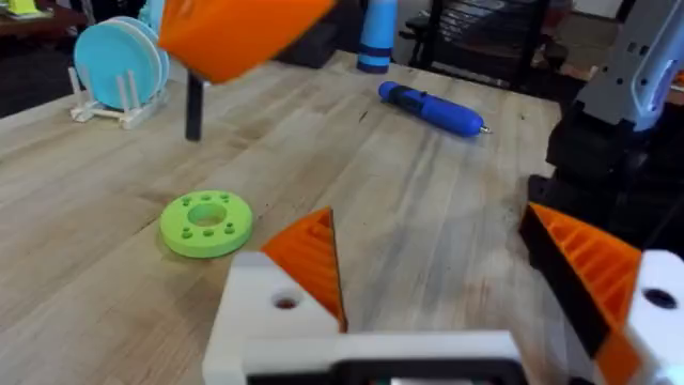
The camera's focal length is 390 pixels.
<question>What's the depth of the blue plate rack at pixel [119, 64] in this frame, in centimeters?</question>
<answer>55 centimeters</answer>
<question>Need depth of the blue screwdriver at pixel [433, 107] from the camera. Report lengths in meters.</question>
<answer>0.67 meters</answer>
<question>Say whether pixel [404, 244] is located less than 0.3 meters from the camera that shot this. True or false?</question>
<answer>false</answer>
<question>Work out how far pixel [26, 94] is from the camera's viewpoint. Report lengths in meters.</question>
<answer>2.48 meters</answer>
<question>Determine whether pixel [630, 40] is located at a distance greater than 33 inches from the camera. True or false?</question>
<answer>false</answer>
